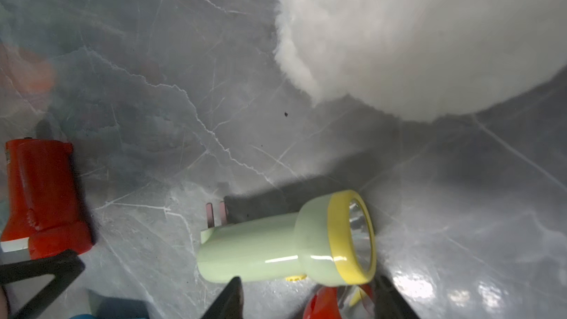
**Question:** how far up or down should you move the gripper, in its own frame, to line up on the green flashlight located at (318, 242), in cm? Digits only. Use signs: + is up.
**Answer:** 0.1

**Question:** How far should you strafe to line up with the green flashlight located at (318, 242), in cm? Digits only. Positive means left.
**Answer:** -0.7

**Question:** Could you estimate how far the green flashlight located at (318, 242) is from the camera, in cm? Digits only.
**Answer:** 11.5

